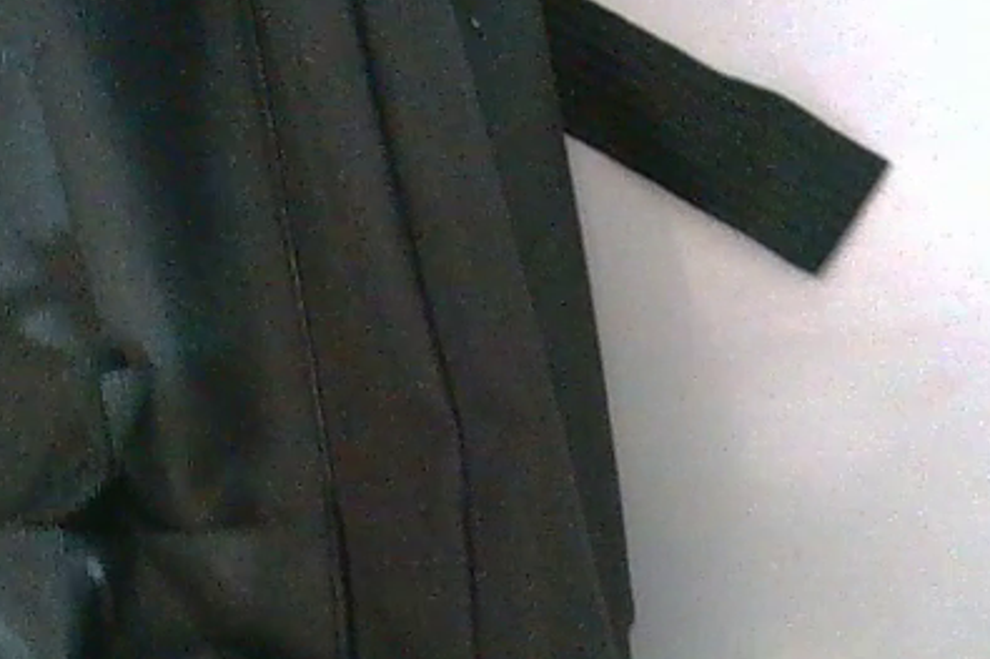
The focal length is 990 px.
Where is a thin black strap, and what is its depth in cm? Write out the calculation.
Pixel: (723, 141)
Edge pixels: (652, 179), (713, 73)
Span in pixels = sqrt((713 - 652)**2 + (179 - 73)**2) = 122 px
Physical span ~ 2.4 cm
Depth = focal length * physical span / span in pixels = 990 * 2.4 / 122 = 19.5 cm
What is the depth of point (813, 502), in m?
0.197
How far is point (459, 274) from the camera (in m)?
0.163
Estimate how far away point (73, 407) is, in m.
0.195
